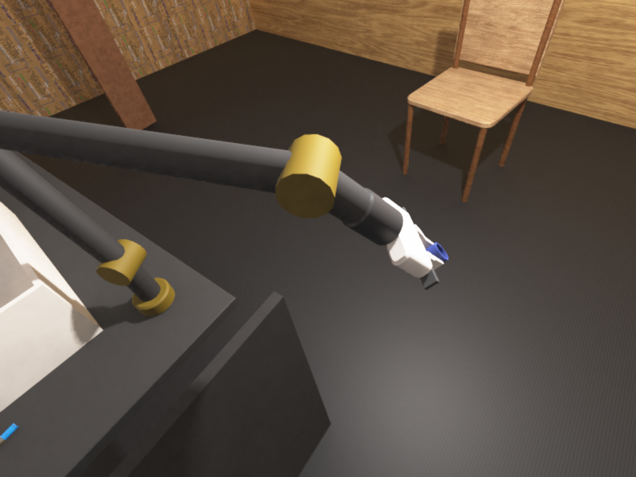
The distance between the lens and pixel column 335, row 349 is 4.4 ft.
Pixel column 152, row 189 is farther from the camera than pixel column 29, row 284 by 4.5 ft.
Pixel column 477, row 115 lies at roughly 4.8 ft from the camera.
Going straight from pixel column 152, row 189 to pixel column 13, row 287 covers 4.9 ft.
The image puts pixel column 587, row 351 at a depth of 4.0 ft.
